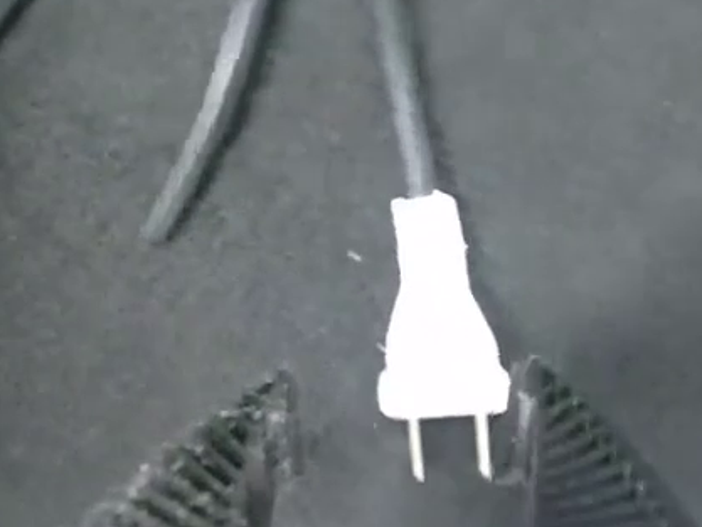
[request] Tell me the distance between the camera and the white two-prong plug at (441, 344). (Unit: cm)
[reply] Close to 13.7 cm.
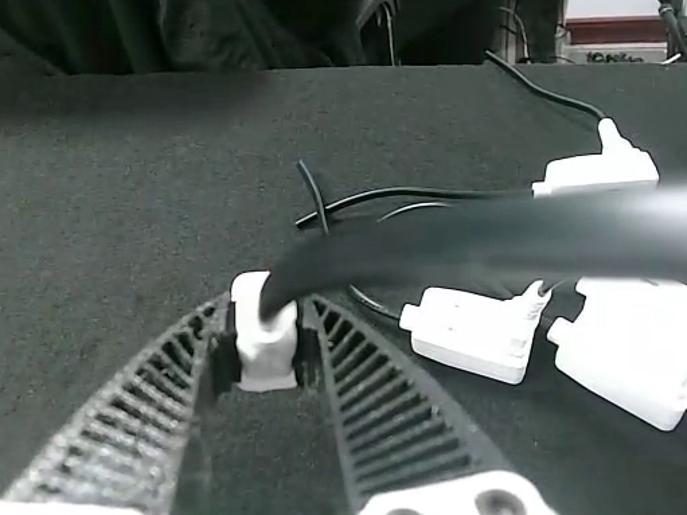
[request] Tell me the distance between the camera and the surface at (90, 289). (Unit: cm)
[reply] Close to 32.7 cm.
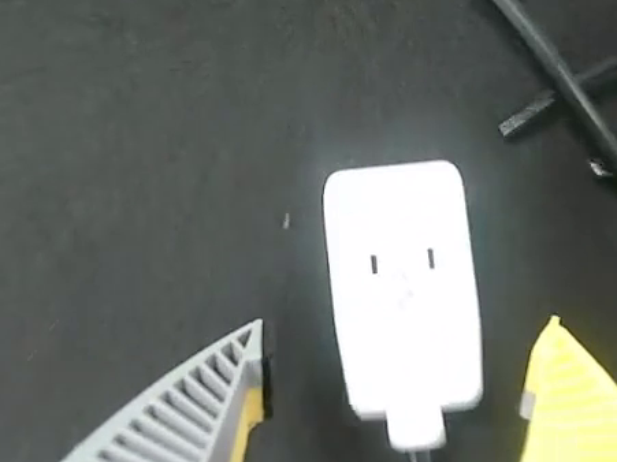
[request] Tell me the distance between the camera and the surface at (173, 412). (Unit: cm)
[reply] Close to 9.9 cm.
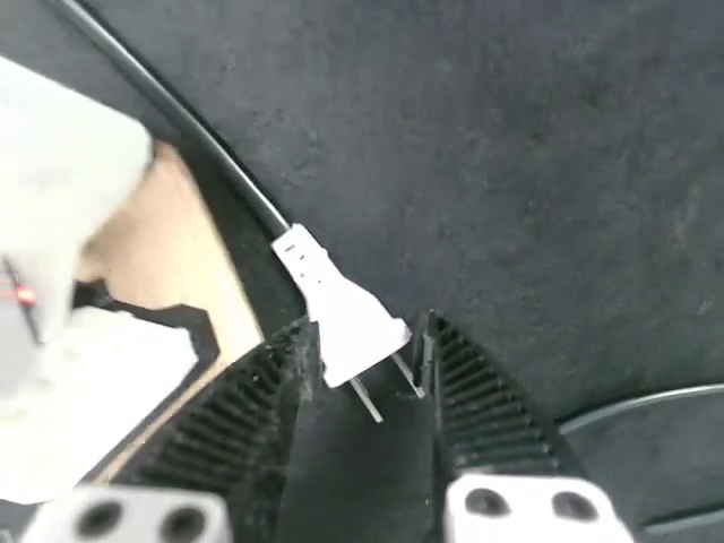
[request] Tell me the distance between the camera and the plug at (345, 322). (Unit: cm)
[reply] Close to 12.1 cm.
